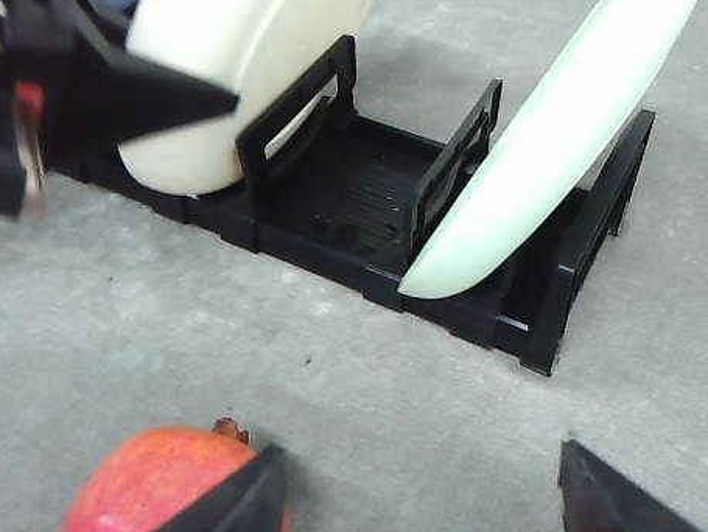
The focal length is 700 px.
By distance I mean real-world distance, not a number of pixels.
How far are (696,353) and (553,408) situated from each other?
81 millimetres

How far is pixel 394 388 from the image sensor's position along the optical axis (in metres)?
0.338

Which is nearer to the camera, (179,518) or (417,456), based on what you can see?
(179,518)

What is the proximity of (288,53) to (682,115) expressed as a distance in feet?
0.890

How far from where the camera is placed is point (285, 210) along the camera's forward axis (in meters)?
0.408

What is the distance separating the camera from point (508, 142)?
22.9 centimetres

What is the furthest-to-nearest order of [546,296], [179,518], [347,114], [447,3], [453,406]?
1. [447,3]
2. [347,114]
3. [453,406]
4. [546,296]
5. [179,518]

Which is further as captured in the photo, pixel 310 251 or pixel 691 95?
pixel 691 95

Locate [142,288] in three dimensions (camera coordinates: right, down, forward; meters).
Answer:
(-0.112, 0.012, 0.390)

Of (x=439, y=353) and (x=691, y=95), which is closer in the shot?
(x=439, y=353)

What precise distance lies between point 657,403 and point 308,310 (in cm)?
18.0

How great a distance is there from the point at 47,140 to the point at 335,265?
14.3 centimetres

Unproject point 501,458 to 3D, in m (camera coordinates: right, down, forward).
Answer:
(0.066, 0.087, 0.310)

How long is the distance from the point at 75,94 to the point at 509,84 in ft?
0.986

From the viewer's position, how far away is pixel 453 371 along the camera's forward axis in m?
0.341

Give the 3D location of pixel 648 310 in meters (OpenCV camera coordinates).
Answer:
(0.154, 0.023, 0.356)

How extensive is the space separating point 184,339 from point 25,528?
0.351 feet

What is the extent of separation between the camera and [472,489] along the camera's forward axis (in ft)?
0.990

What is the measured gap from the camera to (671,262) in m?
0.376

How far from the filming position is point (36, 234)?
1.382 feet

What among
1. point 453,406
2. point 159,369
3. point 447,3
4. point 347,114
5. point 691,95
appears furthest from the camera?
point 447,3

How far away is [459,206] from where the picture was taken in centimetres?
24.5

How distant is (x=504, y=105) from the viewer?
1.551ft
